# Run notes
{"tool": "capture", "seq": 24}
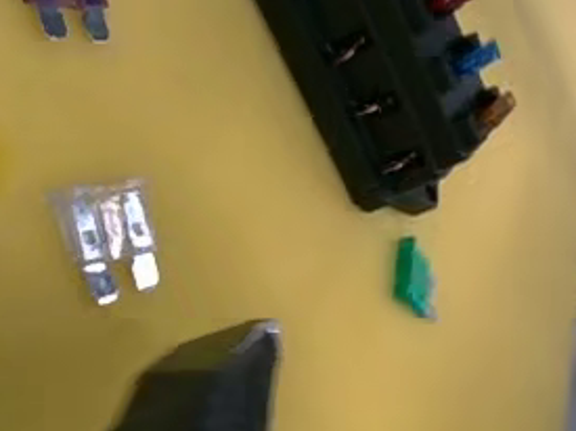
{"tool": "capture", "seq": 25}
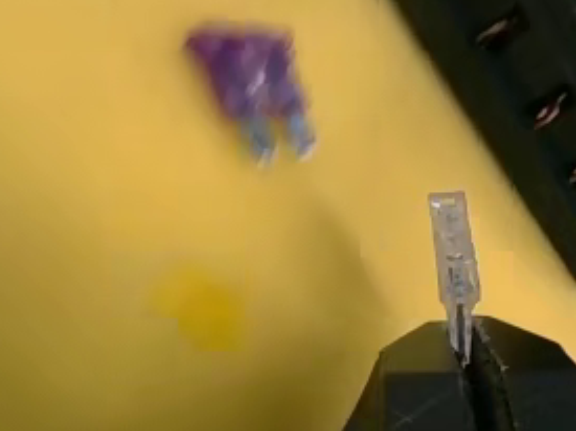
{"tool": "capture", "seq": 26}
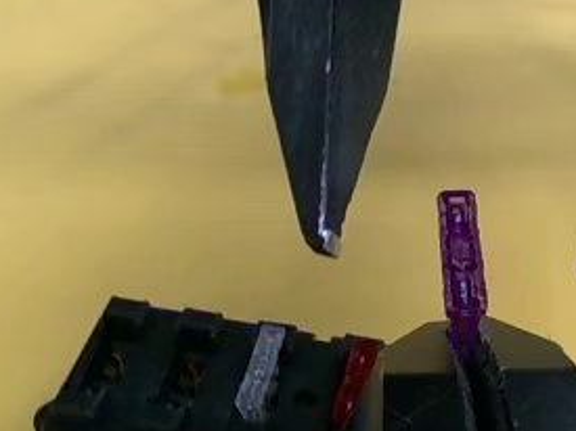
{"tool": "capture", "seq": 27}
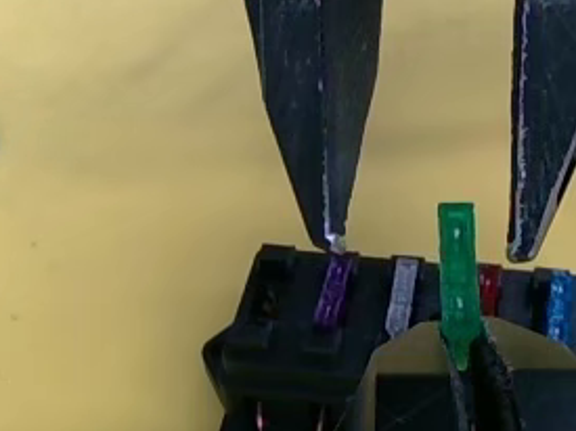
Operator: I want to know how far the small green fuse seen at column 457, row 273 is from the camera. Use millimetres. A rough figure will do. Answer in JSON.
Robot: {"estimate_mm": 91}
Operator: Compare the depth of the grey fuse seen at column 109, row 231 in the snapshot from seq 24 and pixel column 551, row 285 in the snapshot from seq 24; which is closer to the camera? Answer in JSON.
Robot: {"estimate": "grey fuse seen at column 109, row 231 in the snapshot from seq 24"}
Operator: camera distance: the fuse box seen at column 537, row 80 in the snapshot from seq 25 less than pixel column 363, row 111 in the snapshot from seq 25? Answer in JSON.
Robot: {"estimate": false}
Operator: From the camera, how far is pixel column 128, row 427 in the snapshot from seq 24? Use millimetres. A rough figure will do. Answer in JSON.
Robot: {"estimate_mm": 70}
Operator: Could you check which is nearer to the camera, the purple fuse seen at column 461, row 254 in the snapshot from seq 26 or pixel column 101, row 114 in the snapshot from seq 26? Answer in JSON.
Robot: {"estimate": "purple fuse seen at column 461, row 254 in the snapshot from seq 26"}
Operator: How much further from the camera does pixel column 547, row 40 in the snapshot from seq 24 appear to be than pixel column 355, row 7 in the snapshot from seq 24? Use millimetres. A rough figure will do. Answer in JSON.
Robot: {"estimate_mm": 194}
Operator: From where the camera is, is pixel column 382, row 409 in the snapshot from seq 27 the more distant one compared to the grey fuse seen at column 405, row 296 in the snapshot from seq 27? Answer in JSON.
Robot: {"estimate": false}
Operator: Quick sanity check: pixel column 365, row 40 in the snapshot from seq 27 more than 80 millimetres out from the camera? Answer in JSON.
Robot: {"estimate": true}
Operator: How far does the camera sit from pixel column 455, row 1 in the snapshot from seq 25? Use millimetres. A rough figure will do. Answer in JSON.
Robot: {"estimate_mm": 162}
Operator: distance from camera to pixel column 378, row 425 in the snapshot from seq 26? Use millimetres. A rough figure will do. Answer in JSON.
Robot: {"estimate_mm": 70}
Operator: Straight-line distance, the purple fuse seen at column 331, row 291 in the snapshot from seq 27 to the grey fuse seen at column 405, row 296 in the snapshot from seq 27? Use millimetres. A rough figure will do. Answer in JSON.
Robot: {"estimate_mm": 15}
